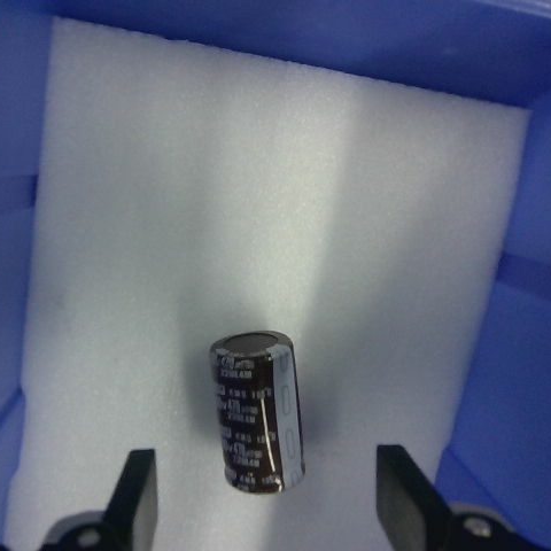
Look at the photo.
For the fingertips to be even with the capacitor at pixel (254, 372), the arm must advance 3 cm.
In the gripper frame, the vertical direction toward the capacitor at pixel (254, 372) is up.
